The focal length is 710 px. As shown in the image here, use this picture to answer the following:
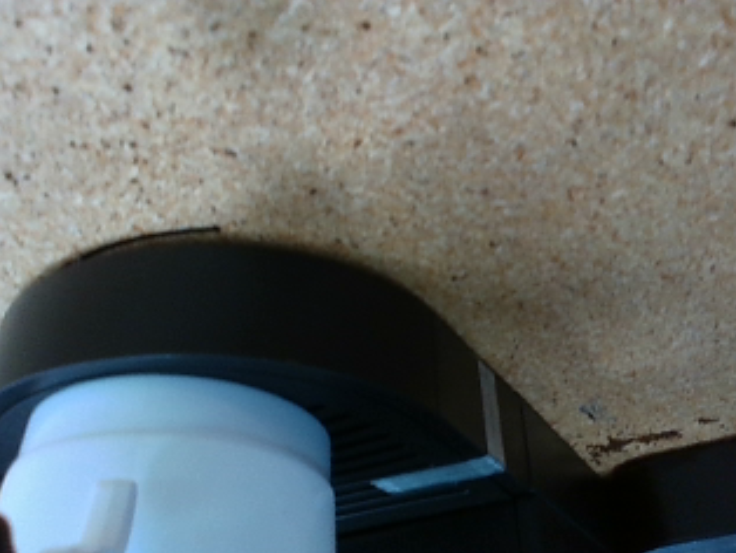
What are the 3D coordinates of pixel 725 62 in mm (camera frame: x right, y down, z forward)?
(57, -34, 115)

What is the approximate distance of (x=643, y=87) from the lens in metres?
0.119

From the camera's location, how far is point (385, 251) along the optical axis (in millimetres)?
154

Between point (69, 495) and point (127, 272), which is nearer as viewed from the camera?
point (69, 495)

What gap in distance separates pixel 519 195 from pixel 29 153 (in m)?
0.091

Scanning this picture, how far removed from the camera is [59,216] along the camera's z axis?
0.475ft

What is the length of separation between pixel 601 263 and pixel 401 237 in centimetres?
4.5

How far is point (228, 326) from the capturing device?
0.444 ft

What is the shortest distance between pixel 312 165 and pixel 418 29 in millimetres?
34

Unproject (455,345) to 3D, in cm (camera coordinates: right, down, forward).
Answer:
(2.1, 1.7, 17.4)

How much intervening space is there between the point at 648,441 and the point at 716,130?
5.33 inches

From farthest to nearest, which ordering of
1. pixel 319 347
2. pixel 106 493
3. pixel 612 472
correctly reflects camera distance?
pixel 612 472
pixel 319 347
pixel 106 493

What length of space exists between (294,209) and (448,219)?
0.031 m

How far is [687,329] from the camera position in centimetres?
17.8

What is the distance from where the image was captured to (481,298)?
168mm

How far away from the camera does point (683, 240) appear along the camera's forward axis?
150 mm

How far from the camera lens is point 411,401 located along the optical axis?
14.6cm

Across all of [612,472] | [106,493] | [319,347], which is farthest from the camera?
[612,472]

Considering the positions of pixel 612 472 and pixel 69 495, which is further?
pixel 612 472

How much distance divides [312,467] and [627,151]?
3.34 inches

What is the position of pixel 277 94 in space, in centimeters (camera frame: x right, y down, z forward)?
(-1.5, -3.0, 12.0)

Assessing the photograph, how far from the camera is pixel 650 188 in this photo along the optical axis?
13.8 centimetres

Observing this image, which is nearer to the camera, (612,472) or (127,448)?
(127,448)
